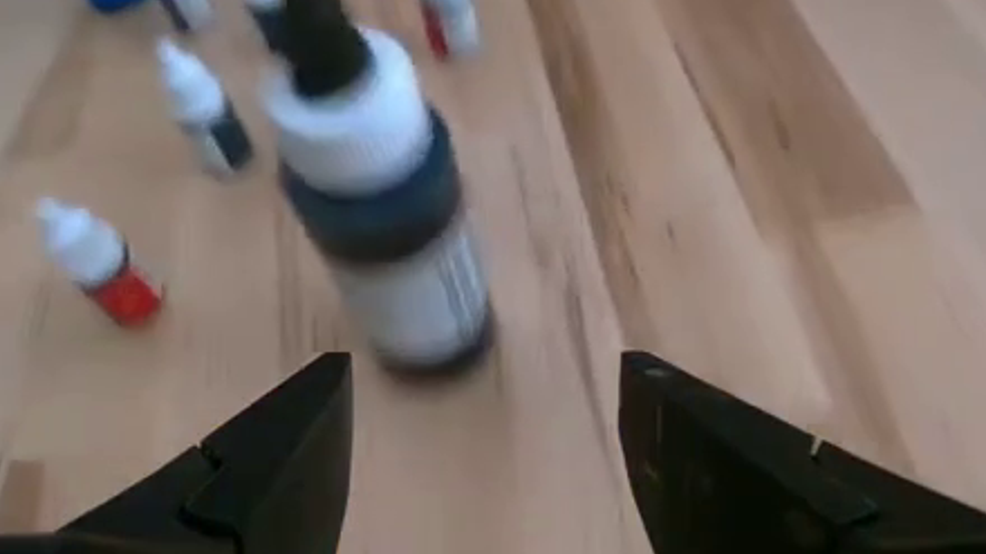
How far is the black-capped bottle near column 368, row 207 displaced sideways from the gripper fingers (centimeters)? Left by 2.1 cm
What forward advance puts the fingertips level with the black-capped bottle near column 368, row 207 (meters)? Roughly 0.030 m
